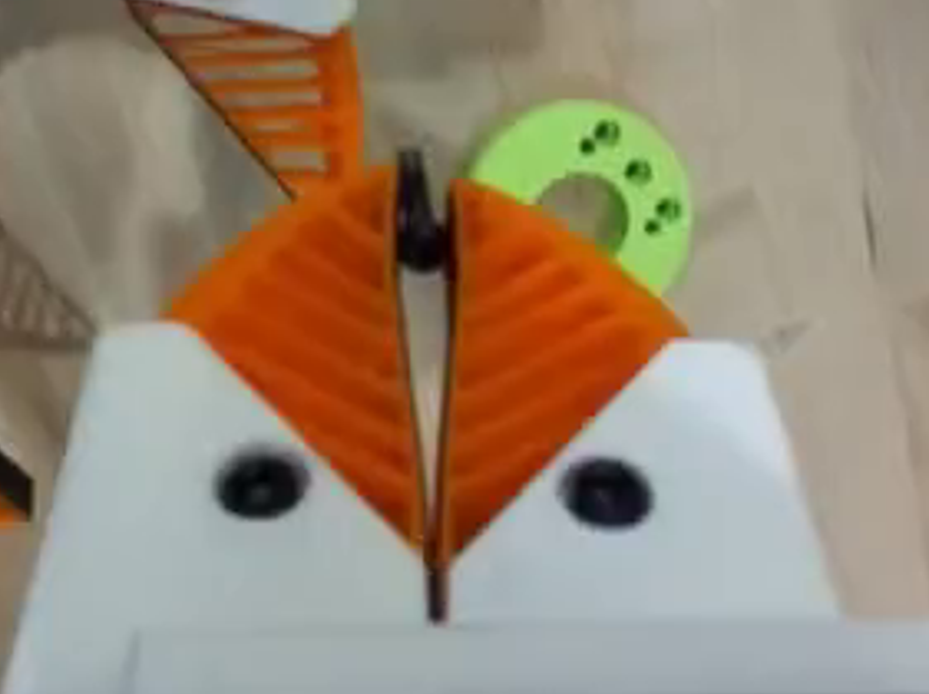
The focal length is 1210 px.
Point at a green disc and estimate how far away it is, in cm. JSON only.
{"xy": [576, 140], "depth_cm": 44.3}
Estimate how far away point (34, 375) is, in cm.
44.8
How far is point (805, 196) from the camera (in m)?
0.478
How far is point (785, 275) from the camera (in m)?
0.483
